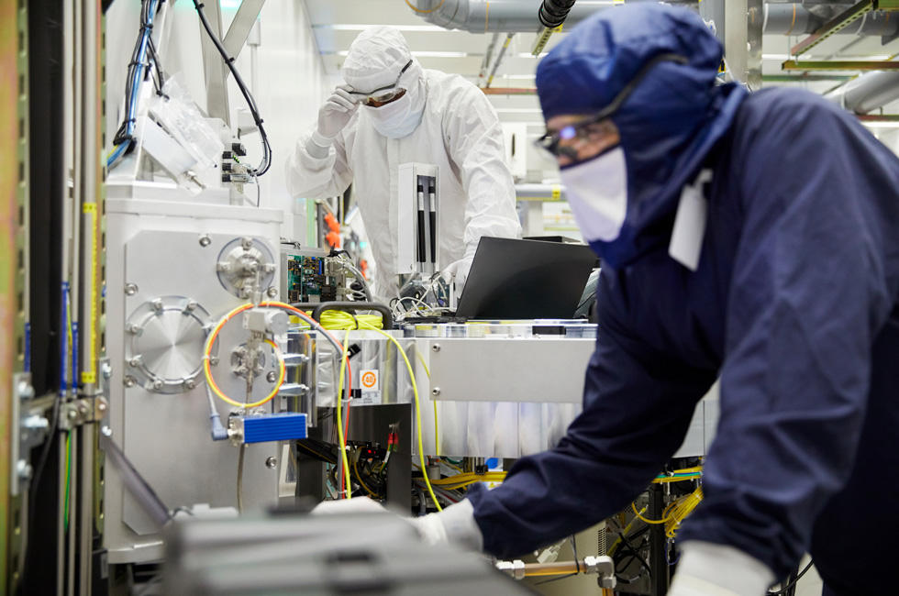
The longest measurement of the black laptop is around 0.34 metres.
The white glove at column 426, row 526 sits 1.63 metres from the camera.
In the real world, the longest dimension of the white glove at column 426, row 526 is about 0.27 metres.
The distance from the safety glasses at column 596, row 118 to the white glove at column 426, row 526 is 0.69 metres.
